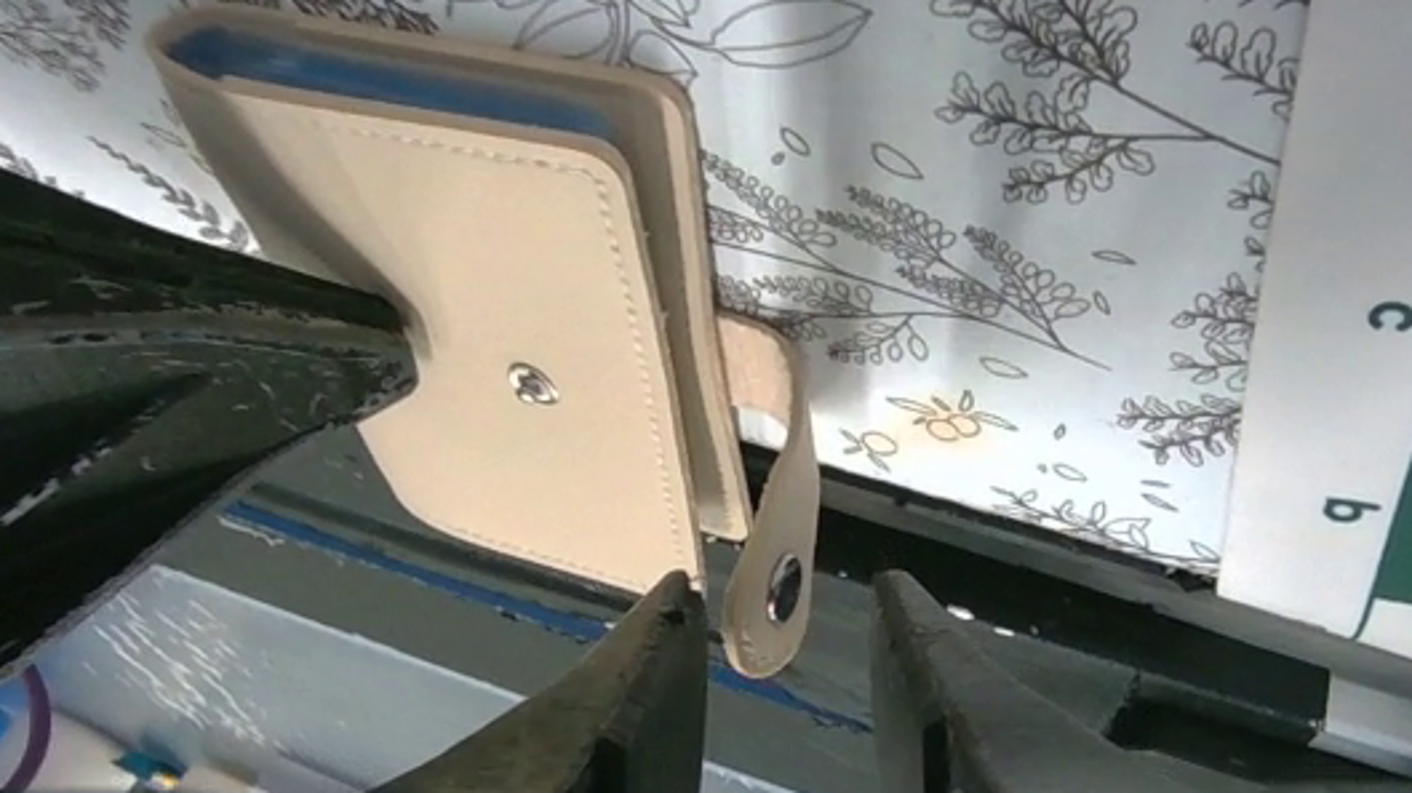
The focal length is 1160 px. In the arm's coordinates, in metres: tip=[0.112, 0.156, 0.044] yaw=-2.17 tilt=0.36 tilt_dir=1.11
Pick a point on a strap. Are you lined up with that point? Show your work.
Strap: pixel (770, 591)
Where the gripper would land: (885, 361)
Offset right in the picture ≈ -0.004 m
Offset up in the picture ≈ -0.010 m
Picture right, in the arm's axes = (cos(yaw), sin(yaw)) = (cos(-2.17), sin(-2.17)) = (-0.564, -0.826)
Picture up, in the arm's axes = (-sin(yaw), cos(yaw)) = (0.826, -0.564)
Move = offset right · picture right + offset up · picture up = -0.004 · (-0.564, -0.826) + (-0.010) · (0.826, -0.564) = (-0.006, 0.009) m
Goal = tip + move = (0.112, 0.156) + (-0.006, 0.009) = (0.106, 0.165) m
Length of the move = √((-0.006)² + 0.009²) = 0.011 m
Lined up (within 0.02 m)? 0.011 < 0.02, so yes
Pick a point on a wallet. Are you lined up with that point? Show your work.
Wallet: pixel (463, 177)
Where the gripper would land: (885, 361)
Offset right in the picture ≈ -0.055 m
Offset up in the picture ≈ 0.031 m
Picture right, in the arm's axes = (cos(yaw), sin(yaw)) = (cos(-2.17), sin(-2.17)) = (-0.564, -0.826)
Picture up, in the arm's axes = (-sin(yaw), cos(yaw)) = (0.826, -0.564)
Move = offset right · picture right + offset up · picture up = -0.055 · (-0.564, -0.826) + 0.031 · (0.826, -0.564) = (0.057, 0.028) m
Goal = tip + move = (0.112, 0.156) + (0.057, 0.028) = (0.169, 0.184) m
Length of the move = √(0.057² + 0.028²) = 0.064 m
Lined up (within 0.02 m)? 0.064 ≥ 0.02, so no
